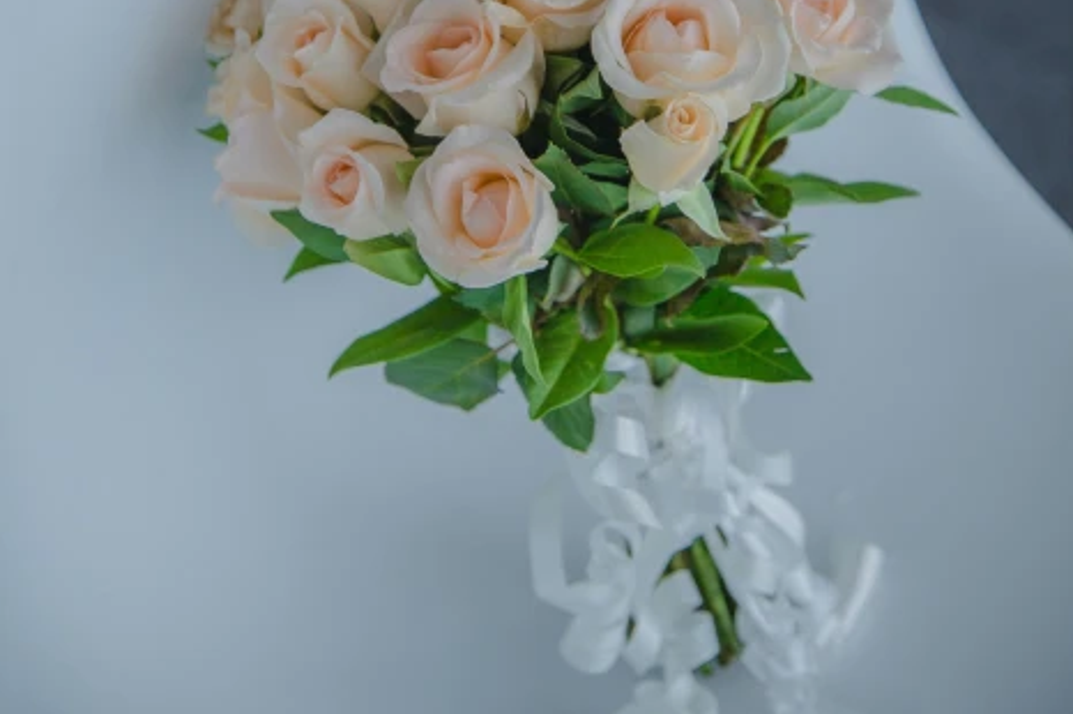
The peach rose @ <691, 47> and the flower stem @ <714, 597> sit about 284 millimetres from each other.
